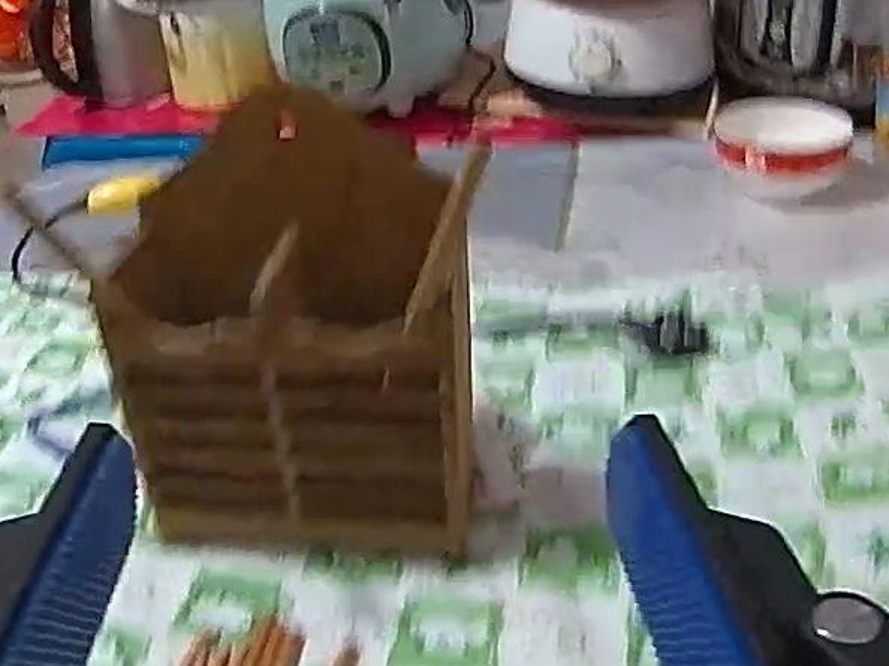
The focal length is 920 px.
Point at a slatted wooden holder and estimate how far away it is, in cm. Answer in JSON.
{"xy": [283, 321], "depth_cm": 35.1}
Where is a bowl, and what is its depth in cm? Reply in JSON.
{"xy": [774, 145], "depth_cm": 66.9}
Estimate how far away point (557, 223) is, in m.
0.717
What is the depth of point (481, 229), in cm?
72.7
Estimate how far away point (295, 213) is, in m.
0.387
